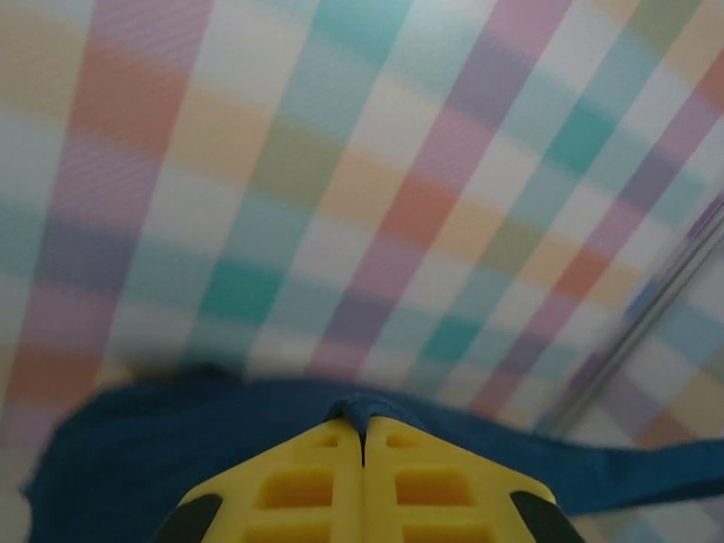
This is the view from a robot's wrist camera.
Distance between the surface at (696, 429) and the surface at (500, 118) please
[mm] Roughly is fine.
643 millimeters.
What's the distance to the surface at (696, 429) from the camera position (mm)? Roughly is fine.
778 millimeters.
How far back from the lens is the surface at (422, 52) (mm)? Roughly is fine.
491 millimeters.
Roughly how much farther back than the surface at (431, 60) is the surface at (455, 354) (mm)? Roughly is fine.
267 millimeters.
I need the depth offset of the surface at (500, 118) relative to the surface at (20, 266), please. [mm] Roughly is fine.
89 millimeters.
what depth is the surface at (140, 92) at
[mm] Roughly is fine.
428 millimeters.
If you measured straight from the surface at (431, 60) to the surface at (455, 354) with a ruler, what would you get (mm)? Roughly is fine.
460 millimeters.
